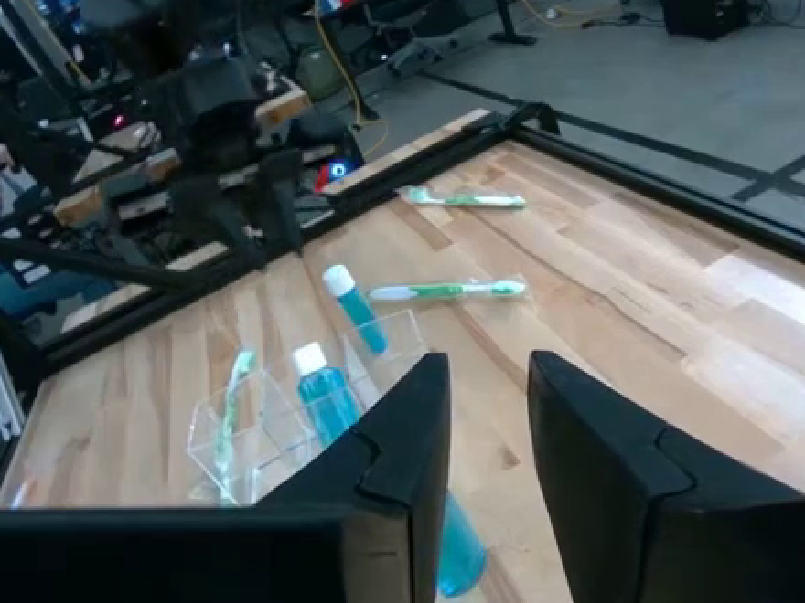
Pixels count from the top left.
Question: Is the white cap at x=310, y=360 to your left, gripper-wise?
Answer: Yes.

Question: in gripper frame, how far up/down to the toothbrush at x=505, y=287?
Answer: 14 cm down.

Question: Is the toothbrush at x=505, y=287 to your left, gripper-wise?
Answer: No.

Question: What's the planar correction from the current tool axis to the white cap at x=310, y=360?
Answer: 11 cm left / 15 cm down.

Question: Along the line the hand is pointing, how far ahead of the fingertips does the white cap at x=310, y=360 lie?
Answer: Approximately 30 cm.

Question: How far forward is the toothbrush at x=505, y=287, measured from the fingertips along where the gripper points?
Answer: Approximately 42 cm.

